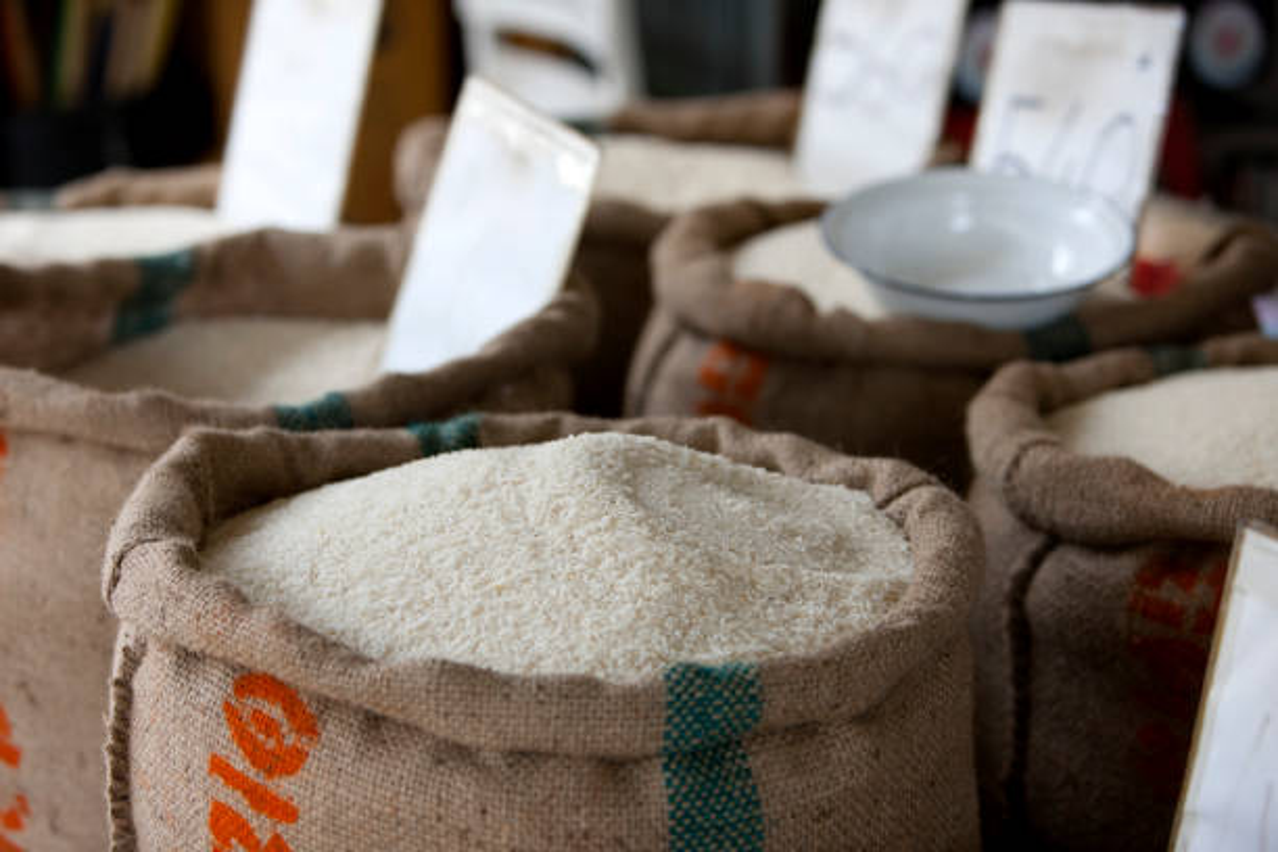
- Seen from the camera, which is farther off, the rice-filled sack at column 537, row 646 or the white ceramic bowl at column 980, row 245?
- the white ceramic bowl
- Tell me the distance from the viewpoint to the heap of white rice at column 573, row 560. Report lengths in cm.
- approximately 114 cm
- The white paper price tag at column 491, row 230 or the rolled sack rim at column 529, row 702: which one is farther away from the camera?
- the white paper price tag
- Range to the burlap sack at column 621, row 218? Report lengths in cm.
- approximately 187 cm
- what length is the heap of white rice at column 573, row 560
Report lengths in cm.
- approximately 38 cm
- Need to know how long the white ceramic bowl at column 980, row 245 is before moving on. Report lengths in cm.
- approximately 24 cm
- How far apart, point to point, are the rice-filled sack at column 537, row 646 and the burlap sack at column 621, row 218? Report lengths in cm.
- approximately 84 cm
